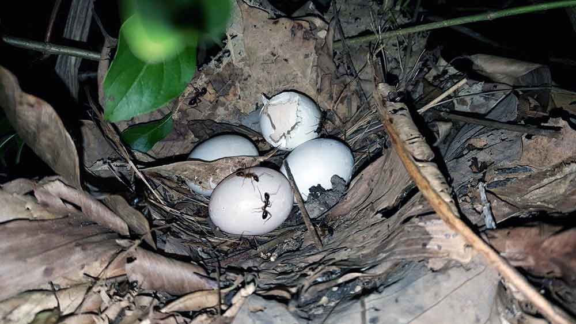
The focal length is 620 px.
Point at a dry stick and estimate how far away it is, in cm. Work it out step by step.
Position in the image: (500, 125)
Edge pixels: (436, 113), (557, 134)
Span in pixels = sqrt((557 - 436)^2 + (134 - 113)^2) = 123 px
Real span ≈ 5.1 cm
Distance from the camera = focal length * real span / span in pixels = 620 * 5.1 / 123 = 25.7 cm
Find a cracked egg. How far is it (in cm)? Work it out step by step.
Position in the image: (289, 119)
Edge pixels: (260, 125), (321, 114)
Span in pixels = sqrt((321 - 260)^2 + (125 - 114)^2) = 62 px
Real span ≈ 3.0 cm
Distance from the camera = focal length * real span / span in pixels = 620 * 3.0 / 62 = 30.0 cm
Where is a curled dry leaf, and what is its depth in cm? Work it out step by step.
Position in the image: (204, 170)
Edge pixels: (144, 172), (266, 157)
Span in pixels = sqrt((266 - 144)^2 + (172 - 157)^2) = 123 px
Real span ≈ 5.7 cm
Distance from the camera = focal length * real span / span in pixels = 620 * 5.7 / 123 = 28.7 cm
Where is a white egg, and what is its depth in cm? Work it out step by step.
Position in the image: (251, 202)
Edge pixels: (209, 214), (291, 190)
Span in pixels = sqrt((291 - 209)^2 + (214 - 190)^2) = 85 px
Real span ≈ 3.7 cm
Distance from the camera = focal length * real span / span in pixels = 620 * 3.7 / 85 = 27.0 cm
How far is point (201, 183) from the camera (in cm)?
29.0
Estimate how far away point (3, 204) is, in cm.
23.1
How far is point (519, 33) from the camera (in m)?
0.352
